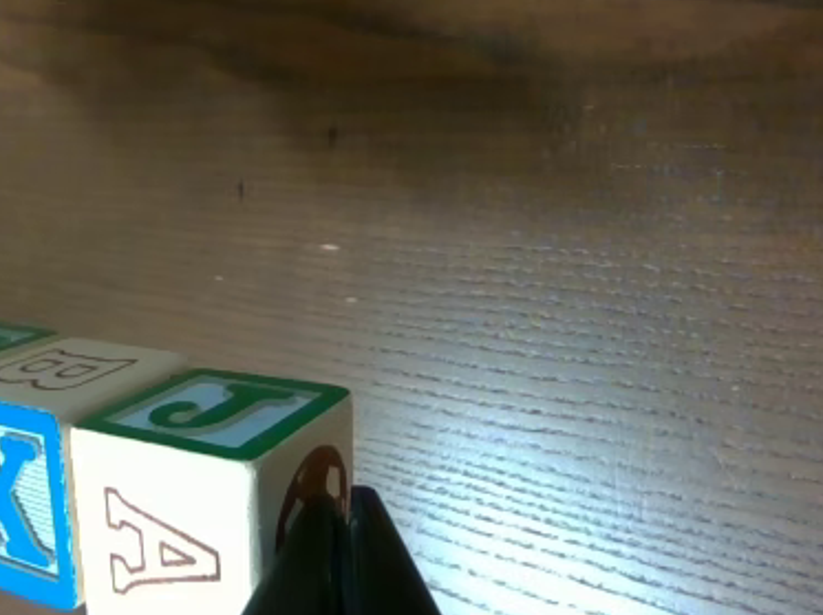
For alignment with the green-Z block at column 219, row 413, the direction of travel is left.
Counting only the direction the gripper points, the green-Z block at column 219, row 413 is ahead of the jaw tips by 1.3 centimeters.
